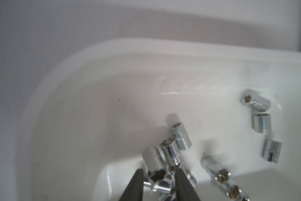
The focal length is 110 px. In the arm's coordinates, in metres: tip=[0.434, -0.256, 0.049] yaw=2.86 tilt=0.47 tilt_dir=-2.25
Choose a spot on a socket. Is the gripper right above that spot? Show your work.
Socket: pixel (154, 163)
Going straight down, the gripper lands at: (148, 159)
Offset right in the picture: about 0.005 m
Offset up in the picture: about -0.002 m
Picture right, in the arm's axes = (cos(yaw), sin(yaw)) = (cos(2.86), sin(2.86)) = (-0.961, 0.278)
Picture up, in the arm's axes = (-sin(yaw), cos(yaw)) = (-0.278, -0.961)
Move = offset right * picture right + offset up * picture up = 0.005 * (-0.961, 0.278) + (-0.002) * (-0.278, -0.961) = (-0.004, 0.003) m
New position = tip + move = (0.434, -0.256) + (-0.004, 0.003) = (0.430, -0.253) m
Distance to move = sqrt((-0.004)^2 + 0.003^2) = 0.005 m
Lined up (within 0.02 m)? 0.005 < 0.02, so yes
